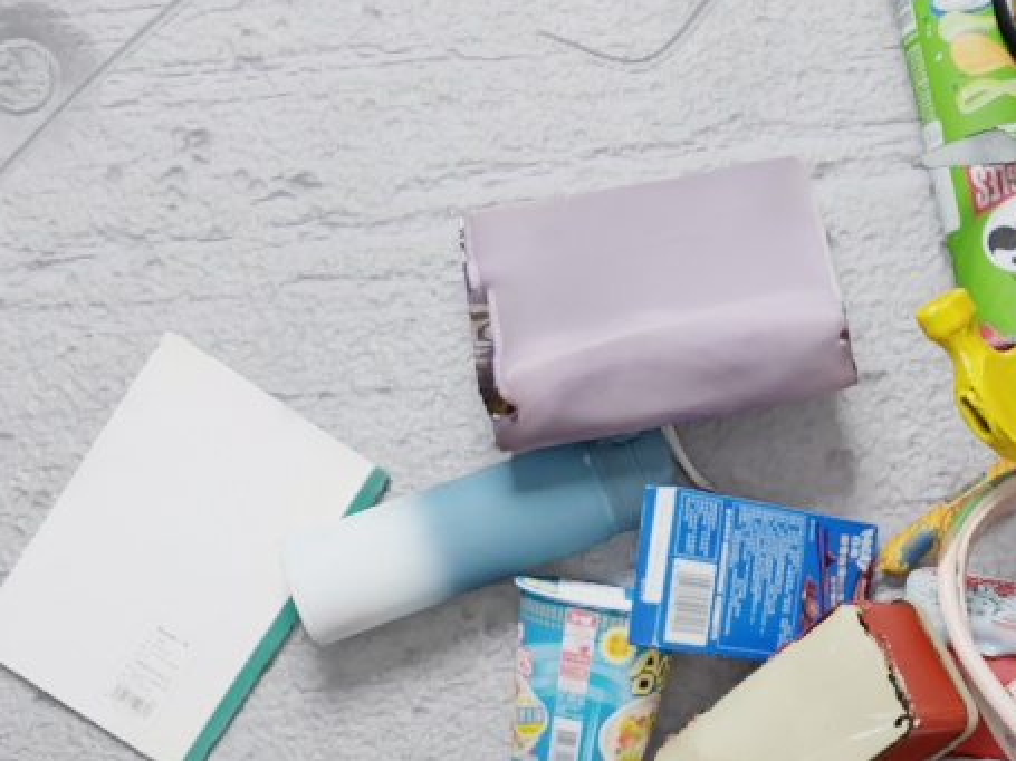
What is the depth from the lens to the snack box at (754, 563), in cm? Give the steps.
Edges: (634, 573), (872, 573)
Real size across the line of sight ≈ 12.9 cm
Size in the image = 872 − 634 = 238 px
Focal length ≈ 2050 px
Distance = focal length × real size ÷ size in the image = 2050 × 12.9 ÷ 238 = 111.1 cm
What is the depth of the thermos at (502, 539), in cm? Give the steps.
Edges: (291, 597), (673, 461)
Real size across the line of sight ≈ 22.4 cm
Size in the image = √((673 − 291)² + (597 − 461)²) = 405 px
Distance = focal length × real size ÷ size in the image = 2050 × 22.4 ÷ 405 = 113.4 cm
